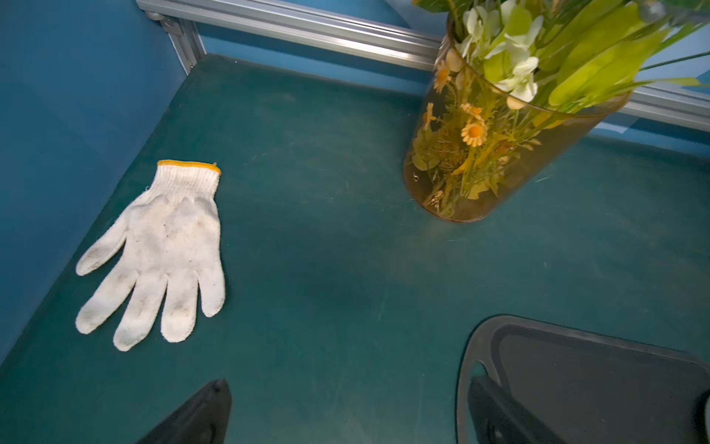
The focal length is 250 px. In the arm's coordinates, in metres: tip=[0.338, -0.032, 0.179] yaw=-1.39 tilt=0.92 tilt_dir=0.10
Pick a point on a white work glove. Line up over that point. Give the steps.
White work glove: at (166, 227)
Spot straight below the gripper: (333, 367)
Offset right in the image ~ -0.193 m
Offset up in the image ~ 0.135 m
Image right, in the arm's axes = (cos(yaw), sin(yaw)) = (cos(-1.39), sin(-1.39)) = (0.180, -0.984)
Image up, in the arm's axes = (-sin(yaw), cos(yaw)) = (0.984, 0.180)
Move = offset right * image right + offset up * image up = -0.193 * (0.180, -0.984) + 0.135 * (0.984, 0.180) = (0.098, 0.214) m
Goal = tip + move = (0.338, -0.032) + (0.098, 0.214) = (0.436, 0.182) m
Length of the move = sqrt(0.098**2 + 0.214**2) = 0.235 m
Lined up before the move (within 0.02 m)? 0.235 >= 0.02, so no
